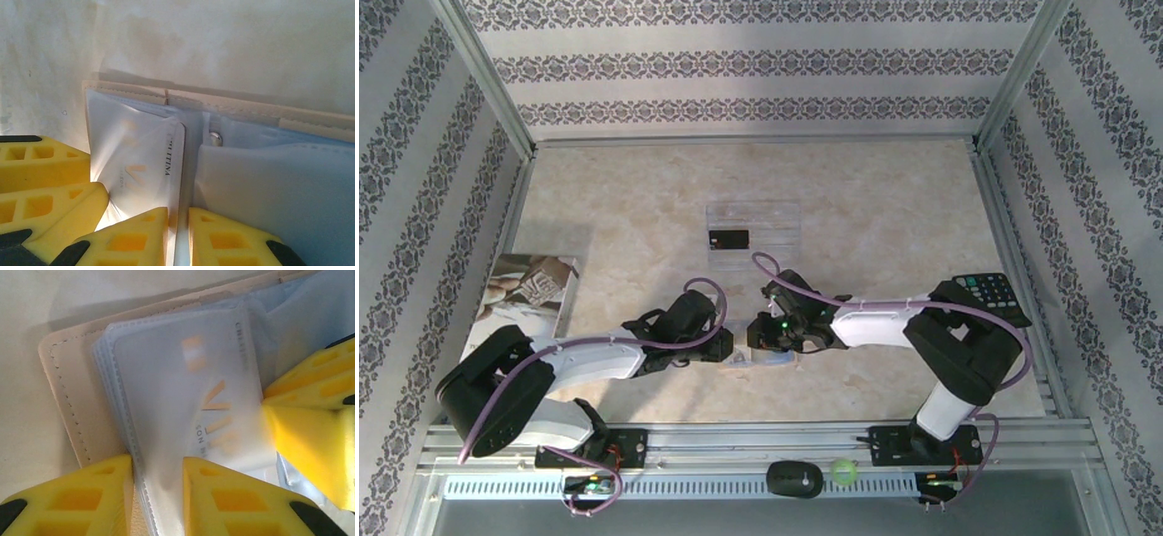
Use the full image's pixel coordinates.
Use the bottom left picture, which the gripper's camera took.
What is the projected distance from the fingertips to the pale card near [182, 398] along the approach direction? Roughly is fine.
13 mm

Compute the up-down displacement of the pale card near [182, 398] from the gripper's pointing axis in the gripper's frame. Roughly is fine.
19 mm up

What lateral correction lines the TCP up with the pale card near [182, 398]? Roughly is fine.
8 mm to the right

